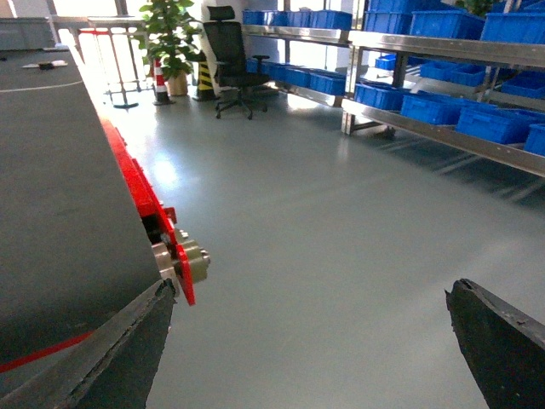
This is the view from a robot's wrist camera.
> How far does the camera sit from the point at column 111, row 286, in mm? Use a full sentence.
The point at column 111, row 286 appears at a camera distance of 435 millimetres.
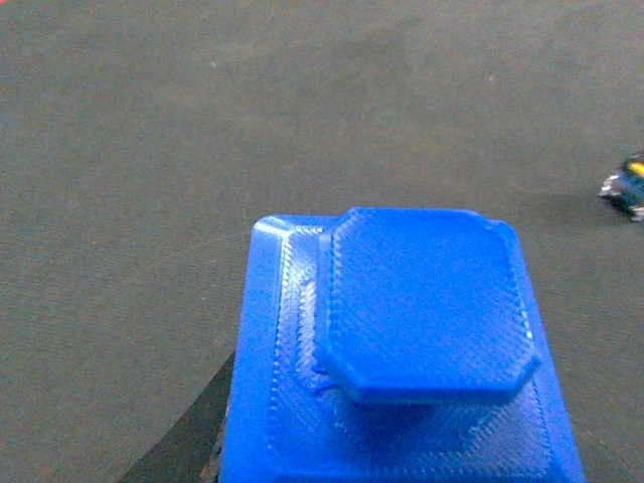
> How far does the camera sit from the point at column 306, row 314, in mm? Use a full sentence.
The point at column 306, row 314 appears at a camera distance of 65 millimetres.
